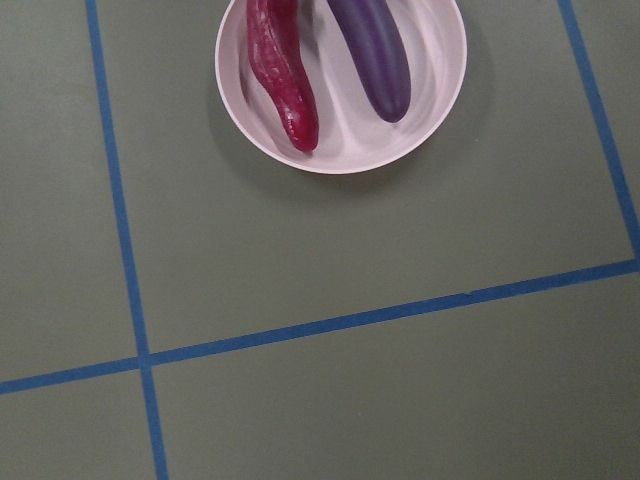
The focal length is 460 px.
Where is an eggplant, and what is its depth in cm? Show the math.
Location: (365, 20)
Edges: (355, 63), (402, 44)
Size in pixels = sqrt((402 - 355)^2 + (63 - 44)^2) = 51 px
True size: about 3.9 cm
Depth = focal length * true size / size in pixels = 460 * 3.9 / 51 = 35.2 cm
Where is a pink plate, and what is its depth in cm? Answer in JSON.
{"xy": [358, 142], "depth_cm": 38.5}
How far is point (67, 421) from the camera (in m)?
0.39
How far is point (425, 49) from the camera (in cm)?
38.6
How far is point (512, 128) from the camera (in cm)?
38.1
